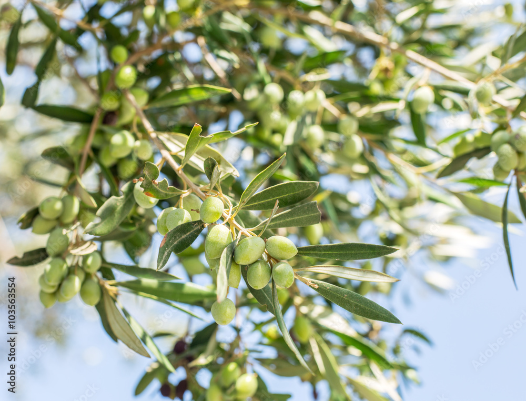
Input: Find the distance between the unripe green olive @ (x=216, y=240) and the camera. No need to be exact.
Output: Roughly 10 inches.
Input: depth of the olive leaf @ (x=349, y=273)
No need to be exact.
Output: Roughly 11 inches.
Input: Is the surface at (x=506, y=152) nearer to the camera than the surface at (x=305, y=211), or the other way round?
Output: The surface at (x=305, y=211).
Input: Which object lies further away from the lens, the surface at (x=183, y=228) or the surface at (x=521, y=153)?
Output: The surface at (x=521, y=153).
Input: What's the 3D distance the narrow green leaf @ (x=505, y=235) to the olive leaf @ (x=349, y=273)? No need to be exact.
Output: Roughly 5 inches.
Input: What's the distance from my viewpoint to the cluster of olives @ (x=71, y=280)? No need to be exact.
Output: Roughly 13 inches.
Input: If I drew a straight line from the unripe green olive @ (x=216, y=240) to the cluster of olives @ (x=71, y=280), how long would it be? No need to be exact.
Output: Roughly 5 inches.
